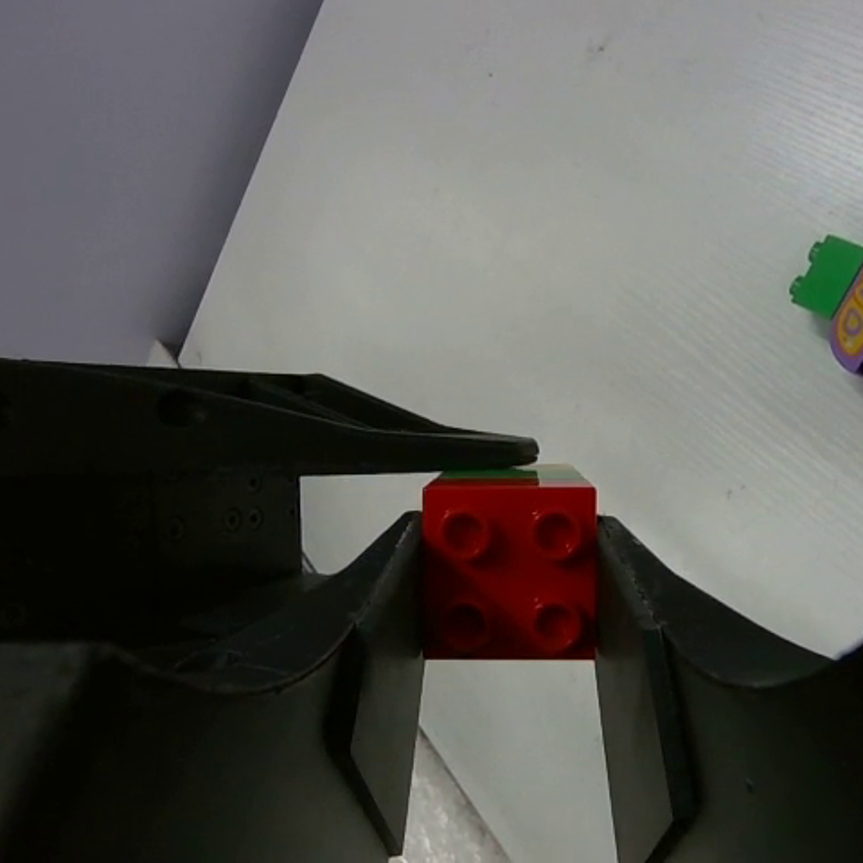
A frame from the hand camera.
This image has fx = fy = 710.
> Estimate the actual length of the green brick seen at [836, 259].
around 3.1 centimeters
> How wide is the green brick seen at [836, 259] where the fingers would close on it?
around 1.8 centimeters
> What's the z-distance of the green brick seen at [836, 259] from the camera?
around 29.3 centimeters
